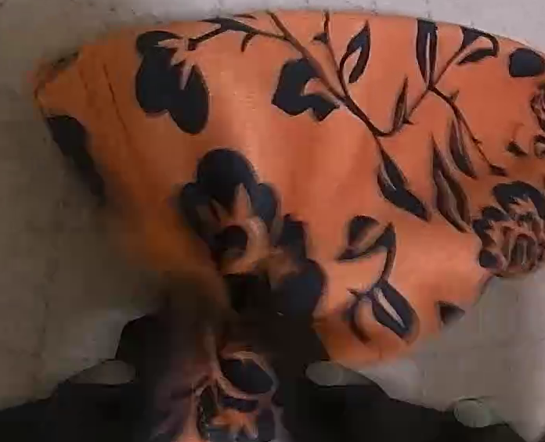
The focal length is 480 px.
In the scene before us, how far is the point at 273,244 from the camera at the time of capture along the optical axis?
123 millimetres

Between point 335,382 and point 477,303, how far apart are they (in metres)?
0.12

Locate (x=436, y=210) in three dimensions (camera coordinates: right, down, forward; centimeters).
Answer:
(5.6, -0.3, 15.7)

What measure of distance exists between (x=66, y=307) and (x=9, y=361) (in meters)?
0.02

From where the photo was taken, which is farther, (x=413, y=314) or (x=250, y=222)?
(x=413, y=314)

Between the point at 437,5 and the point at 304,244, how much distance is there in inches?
5.68

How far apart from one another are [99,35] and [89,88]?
2.5cm

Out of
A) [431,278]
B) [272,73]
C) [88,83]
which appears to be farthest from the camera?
[431,278]

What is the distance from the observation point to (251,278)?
12.0 cm

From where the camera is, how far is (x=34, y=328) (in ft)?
0.33

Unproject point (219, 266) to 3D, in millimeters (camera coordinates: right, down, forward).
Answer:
(-13, 11, 116)

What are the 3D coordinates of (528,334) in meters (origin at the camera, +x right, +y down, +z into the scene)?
(0.120, 0.055, 0.199)

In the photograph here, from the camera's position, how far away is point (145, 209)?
0.370 feet

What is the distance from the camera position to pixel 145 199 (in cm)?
11.2

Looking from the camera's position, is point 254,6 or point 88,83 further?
point 254,6

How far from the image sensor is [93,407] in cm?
7.4

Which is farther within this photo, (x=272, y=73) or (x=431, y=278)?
(x=431, y=278)

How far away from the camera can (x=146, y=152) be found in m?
0.11

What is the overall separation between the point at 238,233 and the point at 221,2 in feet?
0.25

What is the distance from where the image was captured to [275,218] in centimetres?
12.4

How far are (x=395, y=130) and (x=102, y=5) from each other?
0.332ft

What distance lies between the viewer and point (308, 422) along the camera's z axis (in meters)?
0.08

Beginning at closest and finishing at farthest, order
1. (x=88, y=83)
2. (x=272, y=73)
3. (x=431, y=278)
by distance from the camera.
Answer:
(x=88, y=83) → (x=272, y=73) → (x=431, y=278)
